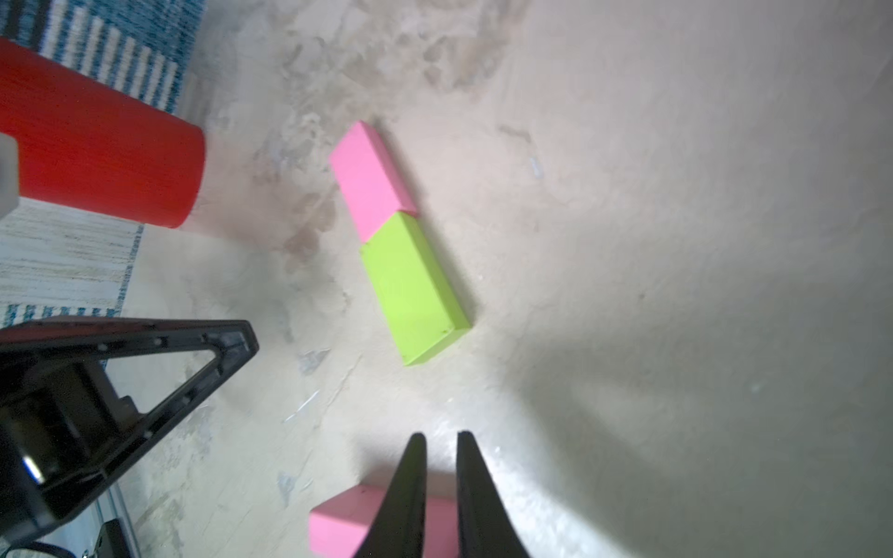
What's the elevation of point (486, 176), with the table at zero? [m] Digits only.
0.000

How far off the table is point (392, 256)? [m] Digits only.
0.015

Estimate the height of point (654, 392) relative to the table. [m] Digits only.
0.000

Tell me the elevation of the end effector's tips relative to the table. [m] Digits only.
0.037

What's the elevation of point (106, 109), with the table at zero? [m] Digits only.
0.069

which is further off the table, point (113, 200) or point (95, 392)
point (95, 392)

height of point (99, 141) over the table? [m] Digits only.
0.070

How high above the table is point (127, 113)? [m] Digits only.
0.056

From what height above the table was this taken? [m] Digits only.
0.124

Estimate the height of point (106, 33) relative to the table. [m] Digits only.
0.058

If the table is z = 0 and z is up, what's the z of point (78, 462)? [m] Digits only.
0.090

